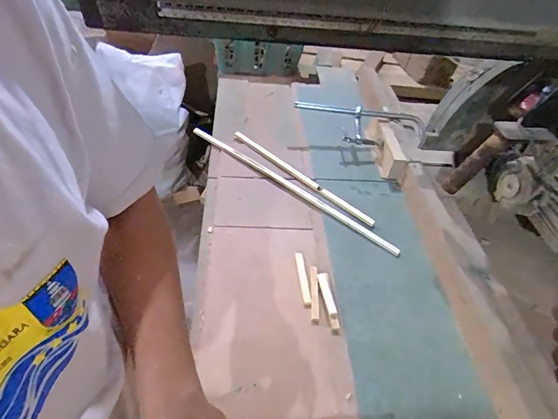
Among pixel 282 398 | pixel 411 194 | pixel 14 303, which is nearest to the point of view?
pixel 14 303

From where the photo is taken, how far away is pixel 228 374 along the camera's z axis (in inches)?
20.83

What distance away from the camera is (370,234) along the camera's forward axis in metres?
0.727

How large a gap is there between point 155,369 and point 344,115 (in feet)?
2.431

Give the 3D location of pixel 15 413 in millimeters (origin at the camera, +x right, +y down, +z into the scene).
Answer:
(-176, 136, 232)

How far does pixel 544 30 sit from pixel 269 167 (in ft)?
1.915

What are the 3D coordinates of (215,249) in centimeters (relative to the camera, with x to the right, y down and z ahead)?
(-12.6, 8.0, 68.9)

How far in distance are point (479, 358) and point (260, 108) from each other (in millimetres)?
824

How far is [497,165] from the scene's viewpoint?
0.642 metres

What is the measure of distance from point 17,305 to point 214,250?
48.9 centimetres

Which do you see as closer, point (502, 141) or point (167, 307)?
point (167, 307)

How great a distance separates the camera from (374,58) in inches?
53.02

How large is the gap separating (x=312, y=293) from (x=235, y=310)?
0.457 ft

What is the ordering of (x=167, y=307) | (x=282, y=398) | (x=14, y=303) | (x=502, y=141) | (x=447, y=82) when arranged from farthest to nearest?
(x=447, y=82) → (x=502, y=141) → (x=282, y=398) → (x=167, y=307) → (x=14, y=303)

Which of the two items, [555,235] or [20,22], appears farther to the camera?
[555,235]

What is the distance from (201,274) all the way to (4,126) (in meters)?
0.495

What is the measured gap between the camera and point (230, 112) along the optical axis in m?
1.069

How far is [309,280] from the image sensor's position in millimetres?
644

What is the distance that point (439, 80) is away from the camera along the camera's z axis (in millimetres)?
1368

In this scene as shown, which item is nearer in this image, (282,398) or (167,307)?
(167,307)

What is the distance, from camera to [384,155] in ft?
2.932

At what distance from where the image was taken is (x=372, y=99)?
1145mm

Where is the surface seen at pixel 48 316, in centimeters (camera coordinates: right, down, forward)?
(-14.9, 6.9, 22.4)
